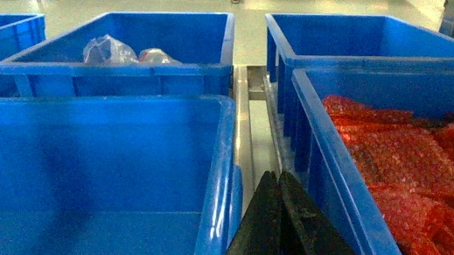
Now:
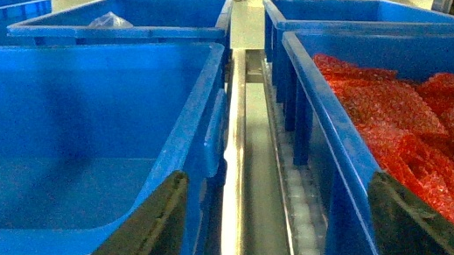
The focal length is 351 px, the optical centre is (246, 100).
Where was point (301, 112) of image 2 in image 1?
[316, 166]
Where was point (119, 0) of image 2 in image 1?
[116, 16]
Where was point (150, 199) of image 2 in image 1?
on the gripper
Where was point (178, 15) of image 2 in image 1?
[177, 32]
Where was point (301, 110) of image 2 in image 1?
[316, 165]
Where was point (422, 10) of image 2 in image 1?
[434, 34]
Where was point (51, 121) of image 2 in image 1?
[47, 175]
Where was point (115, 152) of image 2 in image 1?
[117, 206]
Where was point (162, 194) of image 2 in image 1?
on the gripper
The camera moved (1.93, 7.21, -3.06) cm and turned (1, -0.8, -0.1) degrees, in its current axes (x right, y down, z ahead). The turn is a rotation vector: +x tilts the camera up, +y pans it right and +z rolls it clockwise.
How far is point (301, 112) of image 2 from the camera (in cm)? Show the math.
In image 1: (316, 166)
Lens distortion: small
Corrected for the turn = (316, 166) rotated by (-1, 0.8, 0.1) degrees = (321, 173)
Disparity in y = 173 - 112 = 61 px
Pixels from centre = 173 - 100 = 73 px
Depth = (focal length * move down - pixels from centre * move ahead) / disparity = (351 * 7.21 - 73 * (-3.06)) / 61 = (2530.71 - (-223.38)) / 61 = 2754.09 / 61 = 45.1 cm
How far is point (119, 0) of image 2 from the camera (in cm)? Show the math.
In image 1: (116, 16)
Lens distortion: small
Corrected for the turn = (116, 16) rotated by (-1, 0.8, 0.1) degrees = (122, 23)
Disparity in y = 23 - 0 = 23 px
Pixels from centre = 23 - 100 = -77 px
Depth = (focal length * move down - pixels from centre * move ahead) / disparity = (351 * 7.21 - (-77) * (-3.06)) / 23 = (2530.71 - 235.62) / 23 = 2295.09 / 23 = 99.8 cm
